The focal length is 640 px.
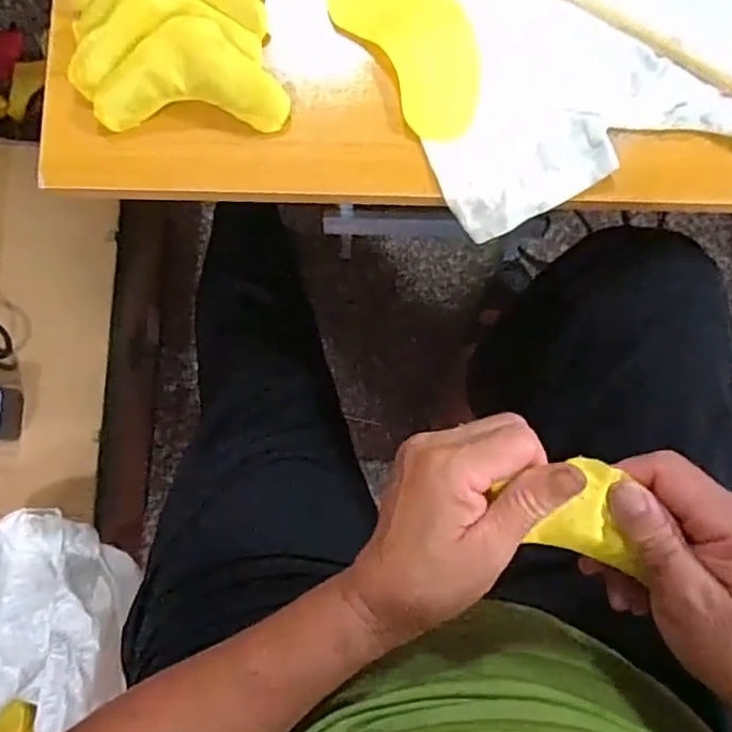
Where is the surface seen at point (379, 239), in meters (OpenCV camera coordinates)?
(0.018, -0.167, 0.842)

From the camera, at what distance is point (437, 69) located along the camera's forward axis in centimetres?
38.3

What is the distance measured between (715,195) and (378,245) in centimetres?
49.4

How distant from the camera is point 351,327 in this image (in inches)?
33.34

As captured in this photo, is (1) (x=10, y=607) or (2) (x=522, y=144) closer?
(2) (x=522, y=144)

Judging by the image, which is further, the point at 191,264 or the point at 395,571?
the point at 191,264

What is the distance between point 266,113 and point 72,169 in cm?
11.8

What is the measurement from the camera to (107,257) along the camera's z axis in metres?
0.690

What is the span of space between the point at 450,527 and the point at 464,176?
0.212 metres

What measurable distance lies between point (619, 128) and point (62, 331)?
57.0 cm

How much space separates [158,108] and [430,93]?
162 mm

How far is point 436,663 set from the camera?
32.6cm

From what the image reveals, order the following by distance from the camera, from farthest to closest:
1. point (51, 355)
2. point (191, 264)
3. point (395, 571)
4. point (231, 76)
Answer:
1. point (191, 264)
2. point (51, 355)
3. point (231, 76)
4. point (395, 571)

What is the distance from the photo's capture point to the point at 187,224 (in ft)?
2.404

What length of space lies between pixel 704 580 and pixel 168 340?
61.2cm

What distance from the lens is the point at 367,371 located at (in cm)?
86.0

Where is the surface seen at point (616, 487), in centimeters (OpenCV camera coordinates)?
(10.9, 5.3, 28.2)

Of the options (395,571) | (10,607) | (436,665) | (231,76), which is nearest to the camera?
(395,571)

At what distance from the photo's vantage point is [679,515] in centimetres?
27.7

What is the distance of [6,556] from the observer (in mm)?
609

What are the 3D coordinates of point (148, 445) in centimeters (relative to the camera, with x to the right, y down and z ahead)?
(-24.5, 8.8, 72.0)

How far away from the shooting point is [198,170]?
382mm

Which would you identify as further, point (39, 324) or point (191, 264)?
point (191, 264)
